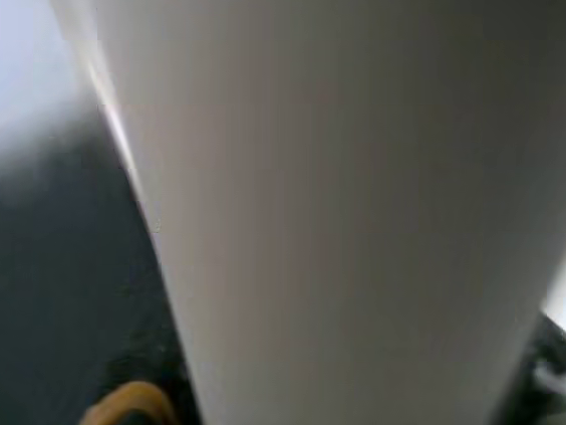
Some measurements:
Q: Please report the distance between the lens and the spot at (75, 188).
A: It's roughly 29.6 cm from the lens.
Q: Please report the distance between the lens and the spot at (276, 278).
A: It's roughly 4.8 cm from the lens.
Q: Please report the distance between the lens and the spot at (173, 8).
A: It's roughly 5.3 cm from the lens.
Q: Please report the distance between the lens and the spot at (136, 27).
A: It's roughly 7.9 cm from the lens.
